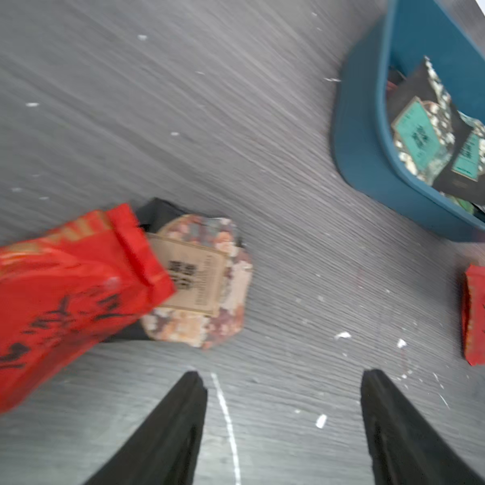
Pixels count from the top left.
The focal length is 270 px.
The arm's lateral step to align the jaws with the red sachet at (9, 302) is 10.6 centimeters to the left.
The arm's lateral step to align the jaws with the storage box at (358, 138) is 6.0 centimeters to the right.
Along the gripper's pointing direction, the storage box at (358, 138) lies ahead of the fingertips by 14.4 centimeters.
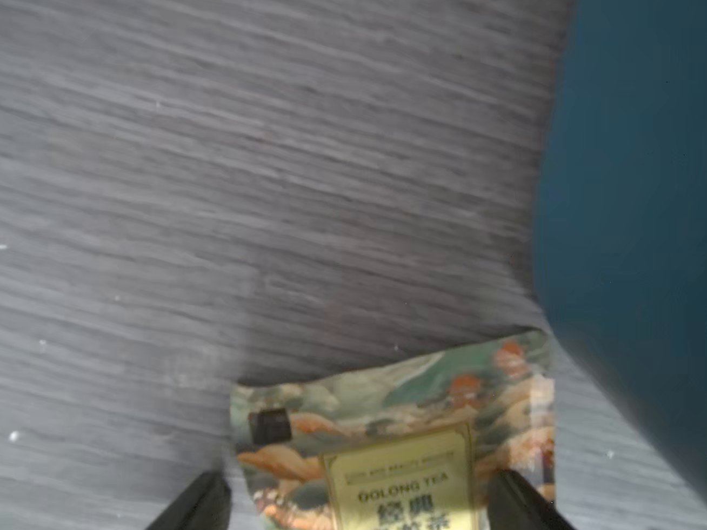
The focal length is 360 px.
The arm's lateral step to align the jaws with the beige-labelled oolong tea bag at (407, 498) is 1.4 centimeters to the right.
